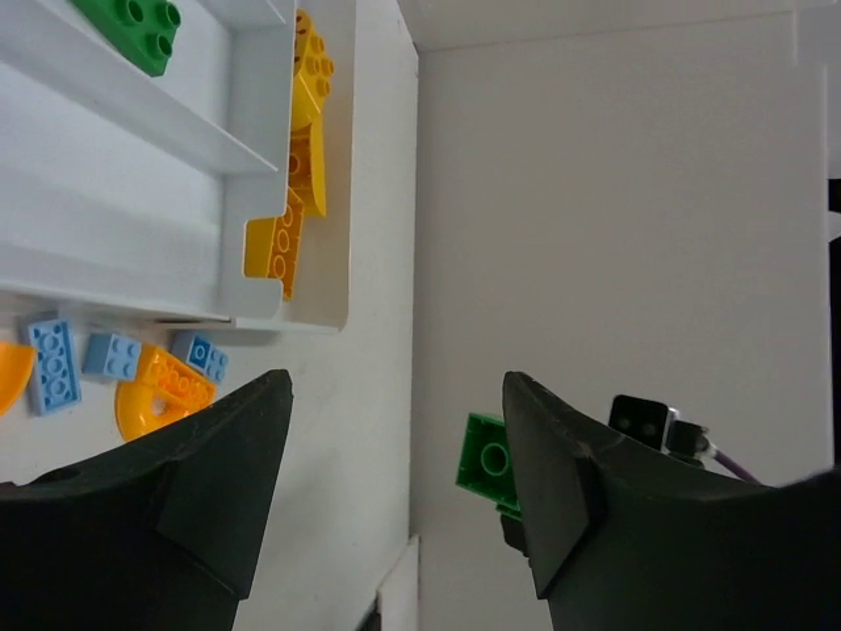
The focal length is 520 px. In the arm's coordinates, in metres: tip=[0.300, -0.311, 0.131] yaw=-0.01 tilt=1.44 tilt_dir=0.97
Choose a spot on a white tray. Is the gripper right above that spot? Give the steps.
White tray: at (136, 176)
Spot straight below the gripper: (58, 377)
Offset right in the image ≈ 0.028 m
Offset up in the image ≈ 0.082 m
Image right, in the arm's axes = (cos(yaw), sin(yaw)) = (cos(-0.01), sin(-0.01)) = (1.000, -0.010)
Image up, in the arm's axes = (-sin(yaw), cos(yaw)) = (0.010, 1.000)
Move = offset right × image right + offset up × image up = 0.028 × (1.000, -0.010) + 0.082 × (0.010, 1.000) = (0.029, 0.082) m
New position = tip + move = (0.300, -0.311) + (0.029, 0.082) = (0.329, -0.229) m
Length of the move = √(0.029² + 0.082²) = 0.087 m
Lined up (within 0.02 m)? 0.087 ≥ 0.02, so no
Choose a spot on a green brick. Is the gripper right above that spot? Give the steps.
Green brick: at (486, 473)
Spot straight below the gripper: (58, 377)
Offset right in the image ≈ 0.077 m
Offset up in the image ≈ -0.042 m
Image right, in the arm's axes = (cos(yaw), sin(yaw)) = (cos(-0.01), sin(-0.01)) = (1.000, -0.010)
Image up, in the arm's axes = (-sin(yaw), cos(yaw)) = (0.010, 1.000)
Move = offset right × image right + offset up × image up = 0.077 × (1.000, -0.010) + (-0.042) × (0.010, 1.000) = (0.077, -0.043) m
New position = tip + move = (0.300, -0.311) + (0.077, -0.043) = (0.377, -0.354) m
Length of the move = √(0.077² + (-0.043)²) = 0.088 m
Lined up (within 0.02 m)? 0.088 ≥ 0.02, so no
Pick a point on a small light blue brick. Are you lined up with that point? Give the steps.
Small light blue brick: at (112, 355)
Spot straight below the gripper: (58, 377)
Offset right in the image ≈ 0.018 m
Offset up in the image ≈ 0.008 m
Image right, in the arm's axes = (cos(yaw), sin(yaw)) = (cos(-0.01), sin(-0.01)) = (1.000, -0.010)
Image up, in the arm's axes = (-sin(yaw), cos(yaw)) = (0.010, 1.000)
Move = offset right × image right + offset up × image up = 0.018 × (1.000, -0.010) + 0.008 × (0.010, 1.000) = (0.018, 0.008) m
New position = tip + move = (0.300, -0.311) + (0.018, 0.008) = (0.318, -0.303) m
Length of the move = √(0.018² + 0.008²) = 0.01970 m
Lined up (within 0.02 m)? 0.01970 < 0.02, so yes
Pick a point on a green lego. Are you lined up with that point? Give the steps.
Green lego: at (141, 26)
Spot straight below the gripper: (58, 377)
Offset right in the image ≈ 0.015 m
Offset up in the image ≈ 0.136 m
Image right, in the arm's axes = (cos(yaw), sin(yaw)) = (cos(-0.01), sin(-0.01)) = (1.000, -0.010)
Image up, in the arm's axes = (-sin(yaw), cos(yaw)) = (0.010, 1.000)
Move = offset right × image right + offset up × image up = 0.015 × (1.000, -0.010) + 0.136 × (0.010, 1.000) = (0.016, 0.136) m
New position = tip + move = (0.300, -0.311) + (0.016, 0.136) = (0.316, -0.175) m
Length of the move = √(0.016² + 0.136²) = 0.137 m
Lined up (within 0.02 m)? 0.137 ≥ 0.02, so no
